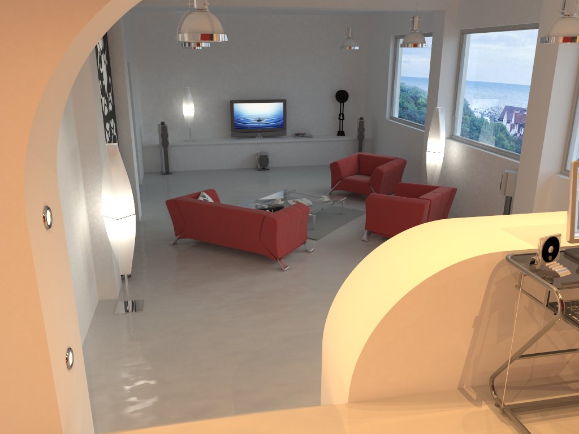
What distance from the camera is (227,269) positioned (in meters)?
6.39

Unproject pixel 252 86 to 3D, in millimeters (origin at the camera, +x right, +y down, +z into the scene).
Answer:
(-896, -3152, 12127)

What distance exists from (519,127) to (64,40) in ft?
21.8

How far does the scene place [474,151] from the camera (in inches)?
312

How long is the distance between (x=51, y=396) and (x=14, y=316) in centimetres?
40

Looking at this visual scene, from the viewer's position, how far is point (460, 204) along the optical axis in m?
8.44

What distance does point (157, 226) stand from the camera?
8.00 metres

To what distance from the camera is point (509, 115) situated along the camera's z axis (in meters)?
7.22

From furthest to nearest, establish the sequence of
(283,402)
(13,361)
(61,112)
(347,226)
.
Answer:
(347,226), (283,402), (61,112), (13,361)

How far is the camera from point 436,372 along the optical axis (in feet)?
8.17

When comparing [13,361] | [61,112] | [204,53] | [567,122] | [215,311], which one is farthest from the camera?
[204,53]

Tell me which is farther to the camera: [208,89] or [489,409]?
[208,89]

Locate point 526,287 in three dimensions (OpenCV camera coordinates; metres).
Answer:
(1.15, 0.34, 2.44)

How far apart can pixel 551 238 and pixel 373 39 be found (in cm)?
1073

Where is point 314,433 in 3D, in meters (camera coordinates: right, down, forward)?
(0.11, 0.97, 2.24)

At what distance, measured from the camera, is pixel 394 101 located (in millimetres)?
11216

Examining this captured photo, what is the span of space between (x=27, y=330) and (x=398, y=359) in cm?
165

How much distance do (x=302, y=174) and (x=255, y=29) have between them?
361 centimetres

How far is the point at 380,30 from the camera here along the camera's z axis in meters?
11.5

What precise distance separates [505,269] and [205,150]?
10.0 metres

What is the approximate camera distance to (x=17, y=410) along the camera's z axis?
6.95ft

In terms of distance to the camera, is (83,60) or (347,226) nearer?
(83,60)

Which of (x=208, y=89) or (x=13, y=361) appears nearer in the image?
(x=13, y=361)
